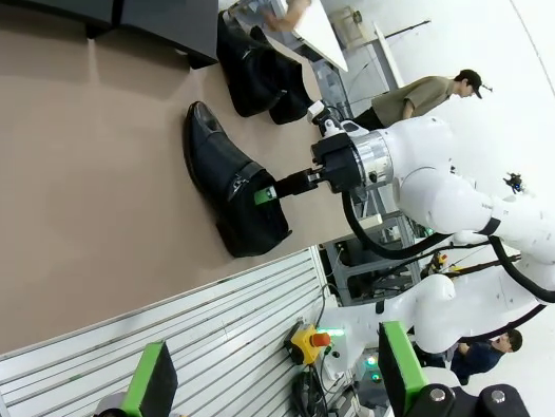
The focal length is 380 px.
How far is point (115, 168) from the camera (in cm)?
46.6
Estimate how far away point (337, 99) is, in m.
4.61
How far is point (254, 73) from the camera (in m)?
0.71
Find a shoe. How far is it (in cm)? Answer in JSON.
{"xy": [227, 177], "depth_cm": 57.5}
